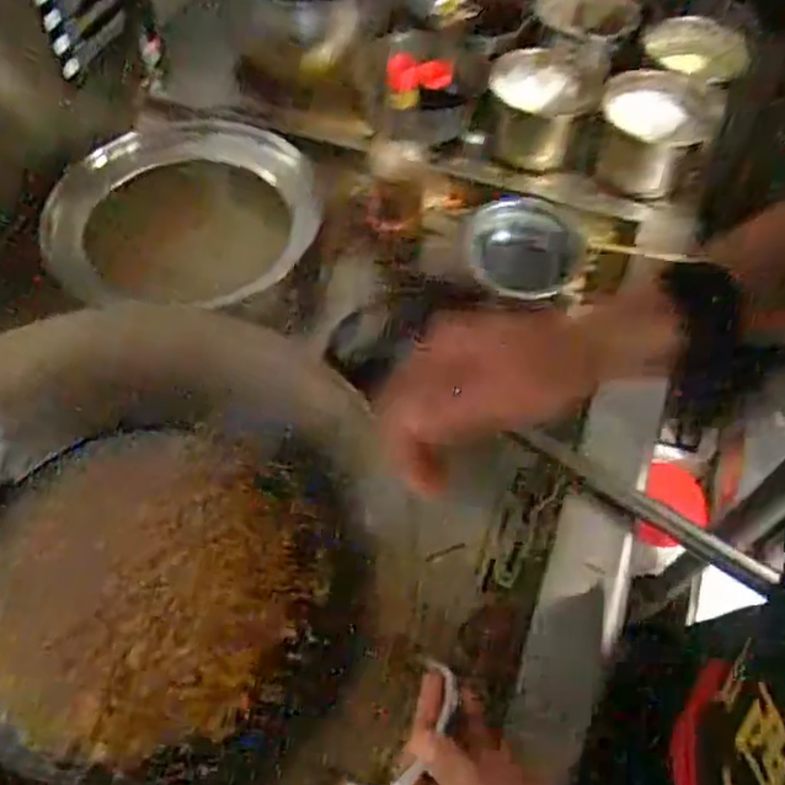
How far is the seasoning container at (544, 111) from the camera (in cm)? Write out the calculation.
Edge pixels: (544, 48), (544, 174)
Real span ≈ 15.2 cm
Apparent span = 174 − 48 = 126 px
Focal length ≈ 750 px
Distance = focal length × real span / apparent span = 750 × 15.2 / 126 = 90.5 cm
